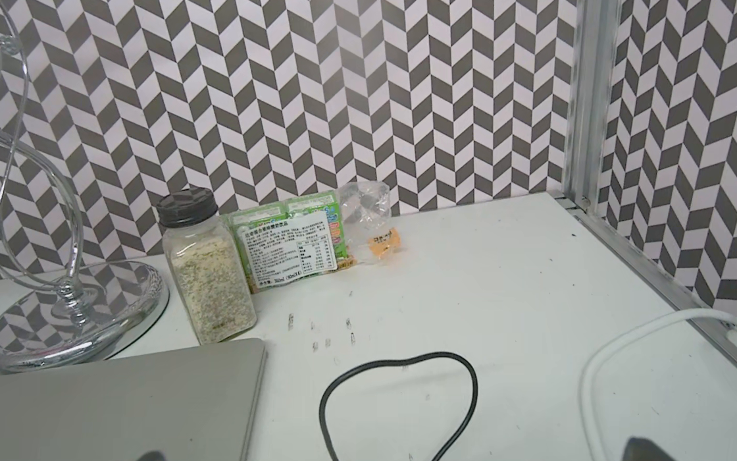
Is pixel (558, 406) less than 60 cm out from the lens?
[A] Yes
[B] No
[A]
